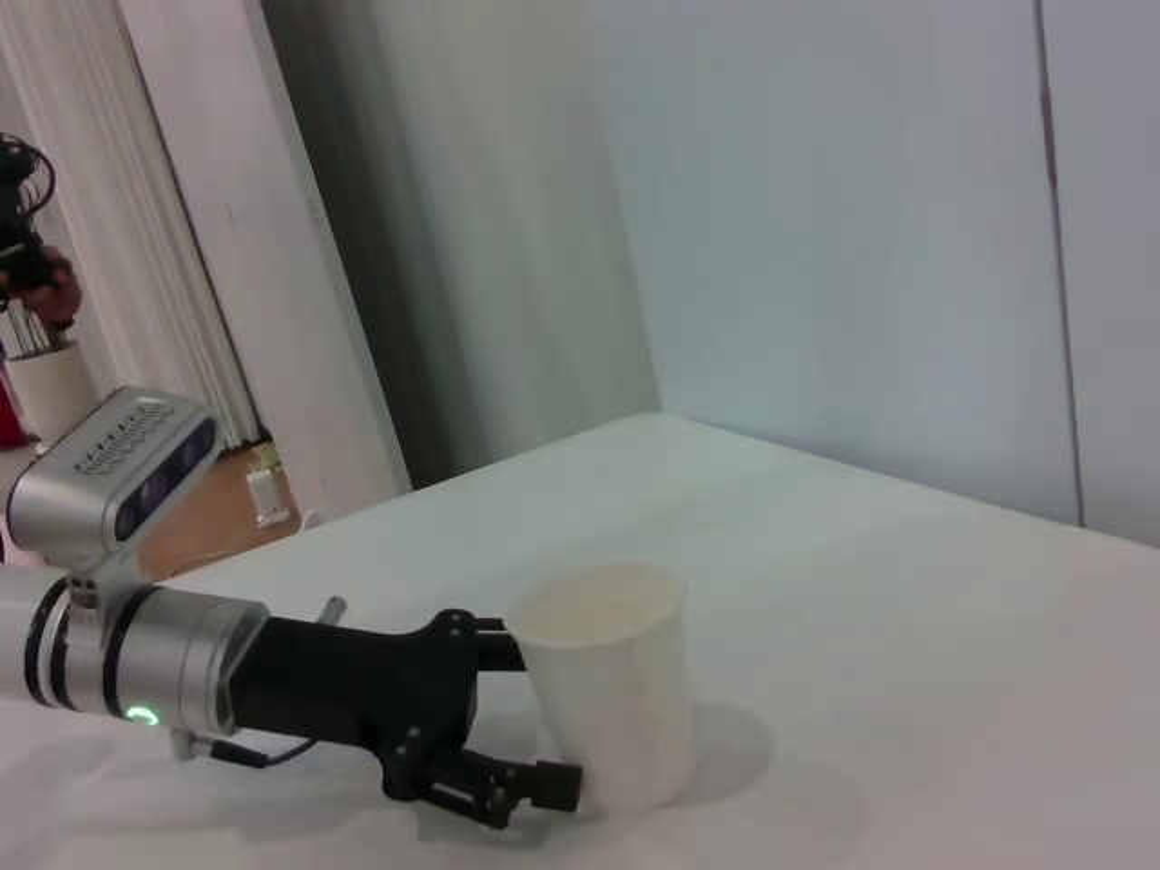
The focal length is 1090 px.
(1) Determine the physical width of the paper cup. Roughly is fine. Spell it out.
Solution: six centimetres
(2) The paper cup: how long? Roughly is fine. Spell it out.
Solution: ten centimetres
